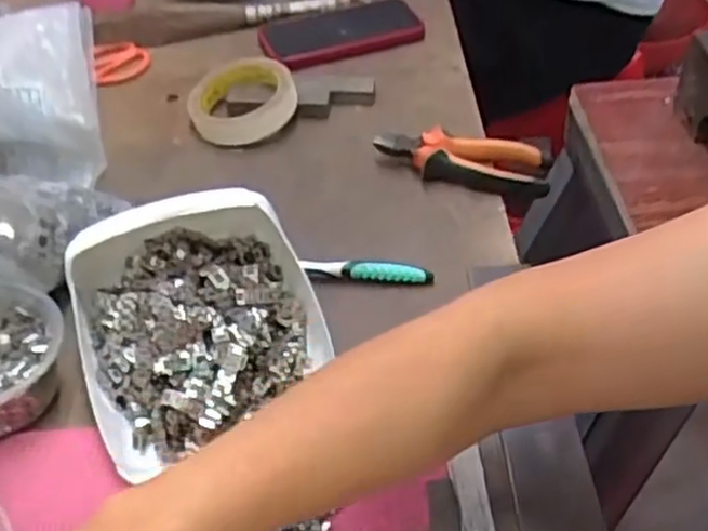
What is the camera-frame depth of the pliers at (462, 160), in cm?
68.1
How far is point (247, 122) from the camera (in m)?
0.719
